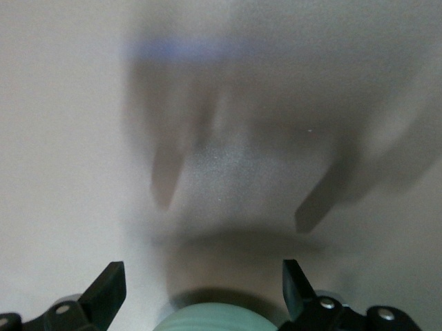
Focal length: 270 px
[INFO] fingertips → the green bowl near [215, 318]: 5 cm
